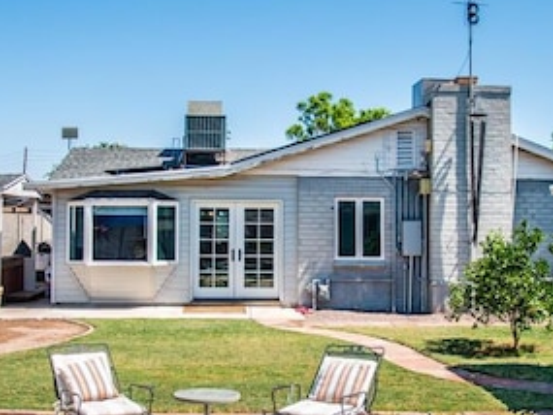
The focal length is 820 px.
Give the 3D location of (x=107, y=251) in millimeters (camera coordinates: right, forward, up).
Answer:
(-3916, 19233, -1033)

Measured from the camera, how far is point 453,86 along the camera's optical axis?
19650 mm

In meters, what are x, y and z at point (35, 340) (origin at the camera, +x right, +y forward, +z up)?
(-4.13, 14.13, -2.29)

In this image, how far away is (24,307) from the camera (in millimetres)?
19376

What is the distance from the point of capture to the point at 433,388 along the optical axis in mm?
9773

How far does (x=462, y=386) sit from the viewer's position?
9.96 metres

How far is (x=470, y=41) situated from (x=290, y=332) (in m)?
8.93

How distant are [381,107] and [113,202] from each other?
31108 millimetres

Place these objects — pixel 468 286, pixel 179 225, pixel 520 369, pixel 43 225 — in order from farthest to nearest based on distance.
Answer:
pixel 43 225, pixel 179 225, pixel 468 286, pixel 520 369

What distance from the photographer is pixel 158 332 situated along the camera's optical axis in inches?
584

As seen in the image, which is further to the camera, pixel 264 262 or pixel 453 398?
pixel 264 262

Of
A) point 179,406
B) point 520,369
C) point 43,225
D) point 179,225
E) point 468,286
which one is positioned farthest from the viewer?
point 43,225

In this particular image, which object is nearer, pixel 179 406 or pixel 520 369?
pixel 179 406

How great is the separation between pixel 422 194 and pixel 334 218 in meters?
2.16

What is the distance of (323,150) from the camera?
19970 millimetres

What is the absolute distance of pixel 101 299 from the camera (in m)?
19.6

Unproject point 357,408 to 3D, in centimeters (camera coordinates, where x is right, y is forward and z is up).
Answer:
(75, 737, -184)

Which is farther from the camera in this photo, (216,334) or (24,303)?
(24,303)

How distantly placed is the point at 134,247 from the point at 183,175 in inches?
79.6

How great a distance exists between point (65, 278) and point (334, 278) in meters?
6.40

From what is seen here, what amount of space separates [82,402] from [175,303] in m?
12.0

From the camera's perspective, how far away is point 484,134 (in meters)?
19.6

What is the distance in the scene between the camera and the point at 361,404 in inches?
293
